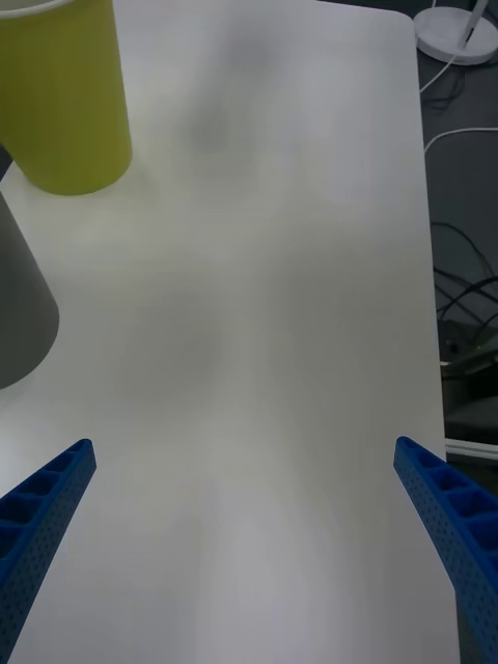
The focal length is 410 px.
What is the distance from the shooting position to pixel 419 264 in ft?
1.76

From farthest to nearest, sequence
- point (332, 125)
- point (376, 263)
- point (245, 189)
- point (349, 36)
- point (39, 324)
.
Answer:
1. point (349, 36)
2. point (332, 125)
3. point (245, 189)
4. point (376, 263)
5. point (39, 324)

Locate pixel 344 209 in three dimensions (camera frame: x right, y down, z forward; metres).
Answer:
(0.138, -0.177, 0.576)

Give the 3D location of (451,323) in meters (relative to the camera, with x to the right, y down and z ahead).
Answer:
(0.551, -0.030, 1.095)

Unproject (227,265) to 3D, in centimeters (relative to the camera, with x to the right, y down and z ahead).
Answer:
(-2.5, -8.8, 52.2)

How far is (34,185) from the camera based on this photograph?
573 millimetres

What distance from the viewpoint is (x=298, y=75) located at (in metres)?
0.72

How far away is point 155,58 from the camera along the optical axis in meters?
0.73

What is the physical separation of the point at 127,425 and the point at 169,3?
2.840 feet

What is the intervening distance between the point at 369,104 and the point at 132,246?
485mm

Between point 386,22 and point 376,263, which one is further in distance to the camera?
point 386,22

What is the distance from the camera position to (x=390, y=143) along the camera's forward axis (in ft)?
2.12

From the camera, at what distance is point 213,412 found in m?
0.43

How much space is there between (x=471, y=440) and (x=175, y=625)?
2.319ft

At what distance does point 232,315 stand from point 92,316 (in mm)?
165

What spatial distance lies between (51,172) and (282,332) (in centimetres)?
36.5

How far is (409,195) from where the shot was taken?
1.950 feet

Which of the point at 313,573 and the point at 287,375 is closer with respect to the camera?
the point at 313,573

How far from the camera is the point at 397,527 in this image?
15.30 inches

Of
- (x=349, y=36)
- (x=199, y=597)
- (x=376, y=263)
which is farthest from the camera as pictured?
(x=349, y=36)

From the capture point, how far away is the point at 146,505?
386 mm

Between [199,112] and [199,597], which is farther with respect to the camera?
[199,112]

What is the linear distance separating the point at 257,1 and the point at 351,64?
0.910ft
